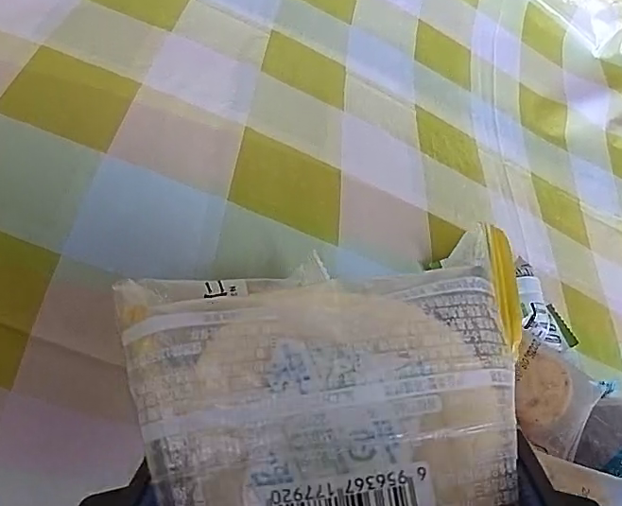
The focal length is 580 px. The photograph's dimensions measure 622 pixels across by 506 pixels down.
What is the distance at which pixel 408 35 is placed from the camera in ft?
1.441

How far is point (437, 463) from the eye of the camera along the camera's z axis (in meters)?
0.092

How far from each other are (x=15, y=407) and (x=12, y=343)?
2.2cm

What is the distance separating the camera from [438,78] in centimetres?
43.1

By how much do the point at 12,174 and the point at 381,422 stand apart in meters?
0.179

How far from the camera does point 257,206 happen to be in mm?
259

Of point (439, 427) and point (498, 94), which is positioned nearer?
point (439, 427)

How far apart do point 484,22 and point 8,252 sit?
45.6 cm

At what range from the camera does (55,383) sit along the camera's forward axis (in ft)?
0.553

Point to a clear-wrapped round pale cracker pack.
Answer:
[332, 426]

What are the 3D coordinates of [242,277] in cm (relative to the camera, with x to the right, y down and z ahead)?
(-2.7, 1.0, 23.1)

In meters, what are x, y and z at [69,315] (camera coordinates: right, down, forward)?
(-0.082, 0.020, 0.184)

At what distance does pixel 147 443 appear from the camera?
0.309ft

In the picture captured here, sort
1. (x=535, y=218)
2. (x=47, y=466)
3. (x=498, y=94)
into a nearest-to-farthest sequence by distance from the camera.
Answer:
1. (x=47, y=466)
2. (x=535, y=218)
3. (x=498, y=94)

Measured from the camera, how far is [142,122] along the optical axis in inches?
9.99

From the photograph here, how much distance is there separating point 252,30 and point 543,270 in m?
0.238

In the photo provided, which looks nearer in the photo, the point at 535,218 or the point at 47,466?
the point at 47,466

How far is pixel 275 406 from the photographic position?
95 mm
